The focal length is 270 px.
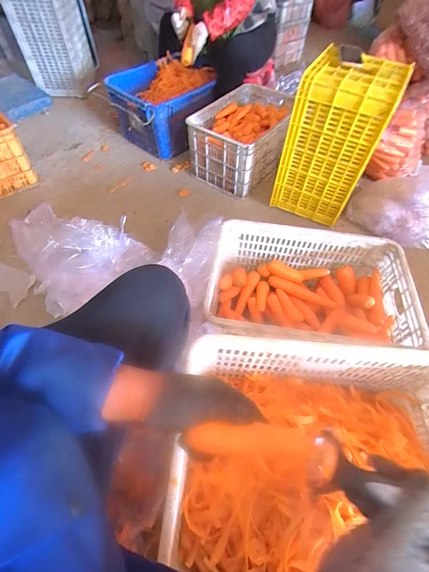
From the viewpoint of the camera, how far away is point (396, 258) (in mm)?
794

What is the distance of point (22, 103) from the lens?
63.63 inches

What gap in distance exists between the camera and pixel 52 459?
0.776ft

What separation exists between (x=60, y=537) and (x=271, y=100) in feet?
5.77

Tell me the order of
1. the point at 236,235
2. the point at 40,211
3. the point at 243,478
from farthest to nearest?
the point at 236,235
the point at 40,211
the point at 243,478

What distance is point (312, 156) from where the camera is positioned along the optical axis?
1.02 meters

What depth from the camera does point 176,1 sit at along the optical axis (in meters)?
1.25

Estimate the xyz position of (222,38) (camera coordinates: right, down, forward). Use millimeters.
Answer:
(39, -1161, 1287)

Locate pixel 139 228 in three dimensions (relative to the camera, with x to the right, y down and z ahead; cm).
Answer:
(-34.3, -26.1, 125.0)

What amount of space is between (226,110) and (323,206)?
0.68 metres

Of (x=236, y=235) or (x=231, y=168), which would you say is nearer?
(x=236, y=235)

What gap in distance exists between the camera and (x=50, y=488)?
0.721 feet

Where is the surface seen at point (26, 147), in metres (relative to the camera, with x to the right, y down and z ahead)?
(-1.095, -0.807, 1.594)

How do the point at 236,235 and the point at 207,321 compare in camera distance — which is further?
the point at 236,235

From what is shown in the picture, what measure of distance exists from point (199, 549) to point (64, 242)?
0.74 m

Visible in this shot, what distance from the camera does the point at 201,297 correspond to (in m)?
0.77

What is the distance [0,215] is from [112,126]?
0.78m

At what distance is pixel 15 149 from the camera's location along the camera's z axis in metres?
1.20

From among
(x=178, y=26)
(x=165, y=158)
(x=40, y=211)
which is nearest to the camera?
(x=40, y=211)

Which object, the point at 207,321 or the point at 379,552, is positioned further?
the point at 207,321

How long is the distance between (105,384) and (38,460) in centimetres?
9.4

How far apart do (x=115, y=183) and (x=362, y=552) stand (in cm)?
150.5

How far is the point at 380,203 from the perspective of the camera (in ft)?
3.73
